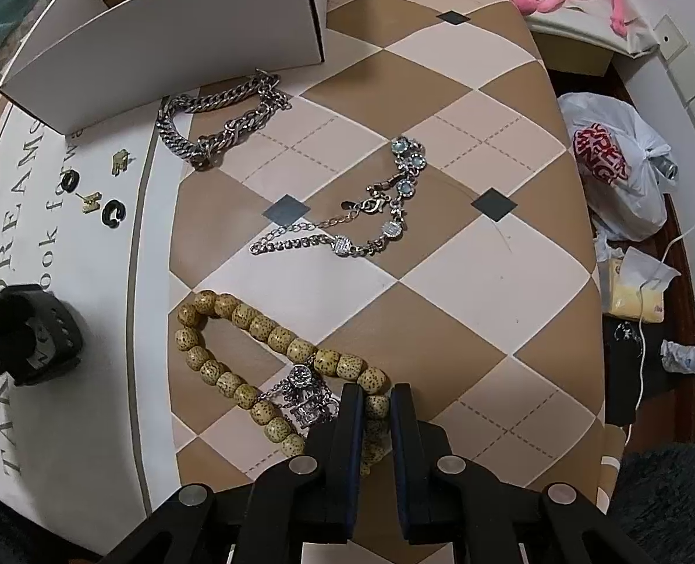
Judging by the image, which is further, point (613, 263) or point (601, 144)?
point (613, 263)

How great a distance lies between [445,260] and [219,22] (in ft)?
0.47

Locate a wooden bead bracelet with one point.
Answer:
(250, 321)

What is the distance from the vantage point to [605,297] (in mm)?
480

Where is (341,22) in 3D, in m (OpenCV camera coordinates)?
(-0.006, -0.144, 0.161)

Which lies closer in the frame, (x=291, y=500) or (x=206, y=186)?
(x=291, y=500)

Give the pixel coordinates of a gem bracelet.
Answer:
[367,222]

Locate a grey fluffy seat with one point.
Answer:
(669, 496)

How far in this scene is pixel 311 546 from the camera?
11.8cm

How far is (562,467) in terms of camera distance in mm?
113

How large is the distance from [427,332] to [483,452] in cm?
5.2

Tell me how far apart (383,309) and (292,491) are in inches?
3.14

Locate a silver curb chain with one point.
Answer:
(216, 122)

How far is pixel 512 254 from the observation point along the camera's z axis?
13.1 centimetres

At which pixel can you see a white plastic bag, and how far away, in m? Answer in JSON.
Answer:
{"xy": [623, 169], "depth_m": 0.402}

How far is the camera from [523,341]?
124mm

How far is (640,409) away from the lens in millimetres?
473

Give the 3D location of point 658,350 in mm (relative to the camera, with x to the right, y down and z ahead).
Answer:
(578, 120, 476)

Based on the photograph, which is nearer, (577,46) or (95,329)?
(95,329)

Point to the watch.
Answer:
(38, 335)

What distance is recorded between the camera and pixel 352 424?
9.0 centimetres

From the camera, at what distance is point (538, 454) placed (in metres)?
0.12

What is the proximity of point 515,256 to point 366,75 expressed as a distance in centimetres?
10.8
